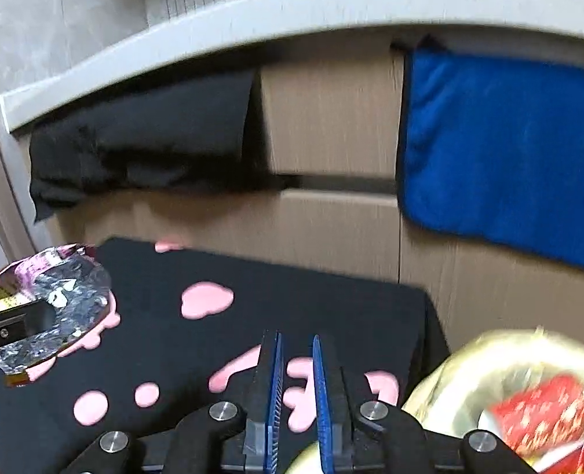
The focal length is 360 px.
Find the yellow trash bag and give the pixel. If it isn't there, say "unknown".

(548, 367)

Find the depth of pixel (313, 22). Give it in cm. Write numbers in words.

thirty centimetres

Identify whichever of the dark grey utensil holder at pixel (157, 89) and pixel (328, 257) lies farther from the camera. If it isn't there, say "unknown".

unknown

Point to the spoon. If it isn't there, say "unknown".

unknown

